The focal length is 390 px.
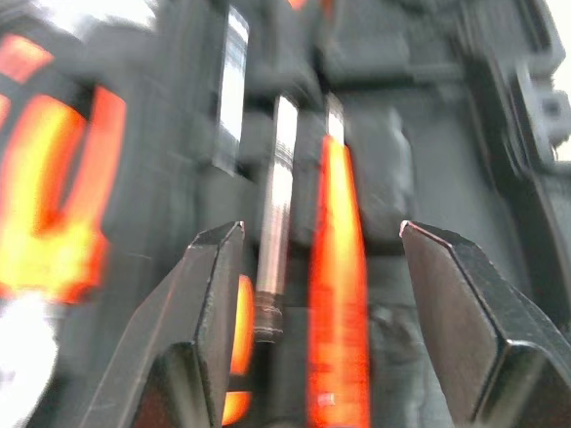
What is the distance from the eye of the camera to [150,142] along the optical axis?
0.143 metres

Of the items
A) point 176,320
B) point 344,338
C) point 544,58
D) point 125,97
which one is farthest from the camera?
point 125,97

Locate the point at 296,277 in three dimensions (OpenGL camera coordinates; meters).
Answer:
(0.003, -0.020, -0.123)

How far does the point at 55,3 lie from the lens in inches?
7.80

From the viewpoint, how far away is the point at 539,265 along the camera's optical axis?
0.111 m

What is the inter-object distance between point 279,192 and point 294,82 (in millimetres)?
46

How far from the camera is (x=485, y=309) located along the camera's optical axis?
6.4 centimetres

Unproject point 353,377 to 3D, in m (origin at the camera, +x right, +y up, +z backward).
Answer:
(0.018, -0.044, -0.102)

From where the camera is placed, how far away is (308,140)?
139 mm

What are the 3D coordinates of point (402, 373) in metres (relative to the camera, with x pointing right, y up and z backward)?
(0.031, -0.043, -0.101)

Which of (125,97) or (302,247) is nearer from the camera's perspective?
(302,247)

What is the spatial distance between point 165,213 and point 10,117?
9.4 centimetres

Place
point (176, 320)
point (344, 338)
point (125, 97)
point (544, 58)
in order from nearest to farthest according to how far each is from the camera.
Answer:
point (176, 320) < point (344, 338) < point (544, 58) < point (125, 97)

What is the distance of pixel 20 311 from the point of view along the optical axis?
0.129 metres

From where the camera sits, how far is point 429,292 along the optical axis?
0.304ft

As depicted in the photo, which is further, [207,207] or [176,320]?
[207,207]

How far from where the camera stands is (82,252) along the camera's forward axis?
13.1cm

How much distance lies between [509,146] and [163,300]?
116 mm

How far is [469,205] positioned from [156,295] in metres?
0.105

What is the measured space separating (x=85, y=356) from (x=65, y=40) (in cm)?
15.0

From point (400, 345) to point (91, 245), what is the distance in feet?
0.343

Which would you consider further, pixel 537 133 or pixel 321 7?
pixel 321 7

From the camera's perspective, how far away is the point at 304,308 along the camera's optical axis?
0.118 meters
